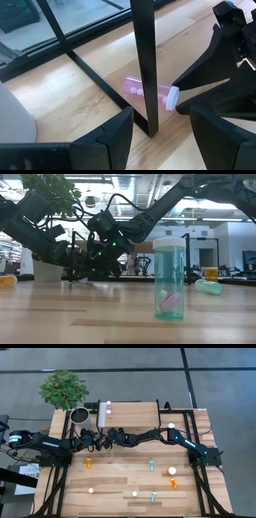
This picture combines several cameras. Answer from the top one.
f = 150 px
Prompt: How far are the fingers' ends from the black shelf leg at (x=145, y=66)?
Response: 49 millimeters.

